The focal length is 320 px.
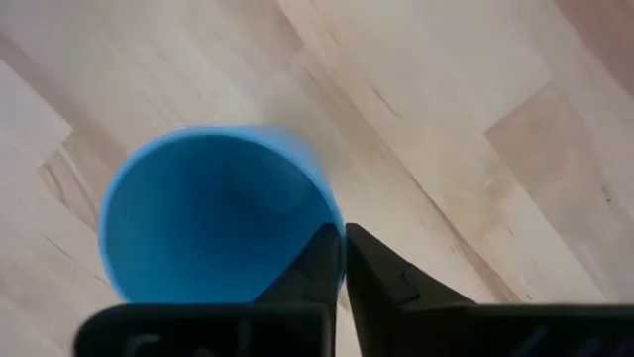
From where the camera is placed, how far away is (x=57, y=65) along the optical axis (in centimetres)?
18.8

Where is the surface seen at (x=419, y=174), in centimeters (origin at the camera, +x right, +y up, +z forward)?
(6.3, 0.4, 19.5)

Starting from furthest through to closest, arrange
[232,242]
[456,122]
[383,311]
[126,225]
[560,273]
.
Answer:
[560,273] → [456,122] → [232,242] → [126,225] → [383,311]

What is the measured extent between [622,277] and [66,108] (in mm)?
366

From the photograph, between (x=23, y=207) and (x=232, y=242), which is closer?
(x=232, y=242)

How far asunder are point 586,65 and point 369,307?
193 mm

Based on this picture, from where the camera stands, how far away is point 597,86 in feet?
0.583

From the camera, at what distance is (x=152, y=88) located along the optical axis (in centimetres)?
18.9

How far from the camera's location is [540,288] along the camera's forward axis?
21.0 centimetres

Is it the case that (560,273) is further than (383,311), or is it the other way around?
(560,273)

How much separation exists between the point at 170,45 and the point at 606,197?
0.274 m

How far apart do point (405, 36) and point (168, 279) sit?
165 mm

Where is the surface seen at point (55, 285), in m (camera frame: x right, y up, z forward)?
(-0.184, -0.074, 0.225)

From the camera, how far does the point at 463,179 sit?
19.4cm

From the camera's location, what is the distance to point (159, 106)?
19.1 centimetres

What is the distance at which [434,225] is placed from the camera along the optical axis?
0.664 ft

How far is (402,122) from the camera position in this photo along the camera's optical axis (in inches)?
7.38

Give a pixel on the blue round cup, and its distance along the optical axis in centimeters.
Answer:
(209, 218), 15.9 centimeters
